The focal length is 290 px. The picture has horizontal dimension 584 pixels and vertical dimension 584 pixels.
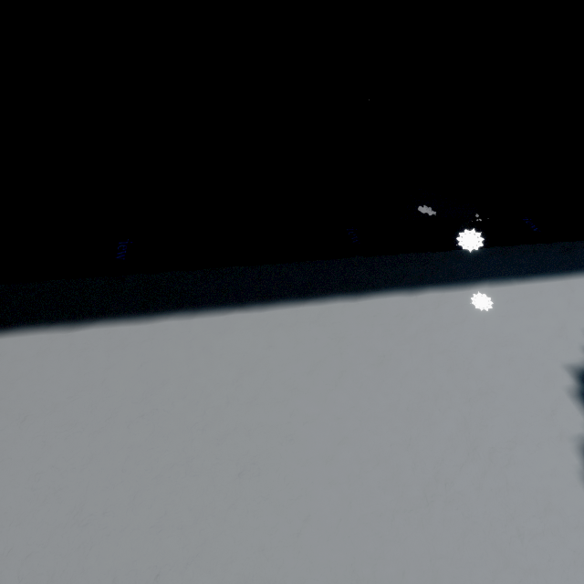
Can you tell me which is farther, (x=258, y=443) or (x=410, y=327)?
(x=410, y=327)

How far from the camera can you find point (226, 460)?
6.60 feet

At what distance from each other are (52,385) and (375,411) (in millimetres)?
2474

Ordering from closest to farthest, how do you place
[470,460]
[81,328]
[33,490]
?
[33,490] → [470,460] → [81,328]

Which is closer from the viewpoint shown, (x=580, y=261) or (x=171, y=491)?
(x=171, y=491)

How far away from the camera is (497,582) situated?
175 centimetres

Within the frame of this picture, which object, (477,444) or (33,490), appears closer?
(33,490)

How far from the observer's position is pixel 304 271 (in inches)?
122

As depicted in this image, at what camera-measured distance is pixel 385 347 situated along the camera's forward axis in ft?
8.73

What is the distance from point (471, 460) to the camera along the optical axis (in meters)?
2.14

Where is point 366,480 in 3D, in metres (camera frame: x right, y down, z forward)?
(0.51, 1.30, 2.01)

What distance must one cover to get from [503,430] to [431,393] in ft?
1.88

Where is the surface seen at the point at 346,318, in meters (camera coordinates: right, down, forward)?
(0.52, 0.25, 2.80)

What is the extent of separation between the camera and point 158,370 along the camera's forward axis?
234 centimetres

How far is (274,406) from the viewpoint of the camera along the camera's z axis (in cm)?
225

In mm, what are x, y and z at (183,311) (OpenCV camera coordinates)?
(-993, 180, 2682)

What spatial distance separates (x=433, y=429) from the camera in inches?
88.9

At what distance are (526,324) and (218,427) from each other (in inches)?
122

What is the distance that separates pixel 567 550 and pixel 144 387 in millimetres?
3062

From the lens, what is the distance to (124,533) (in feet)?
5.69

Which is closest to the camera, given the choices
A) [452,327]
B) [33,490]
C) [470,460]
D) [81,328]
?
[33,490]

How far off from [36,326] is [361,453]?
282 centimetres

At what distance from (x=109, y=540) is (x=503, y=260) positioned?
4.42 metres
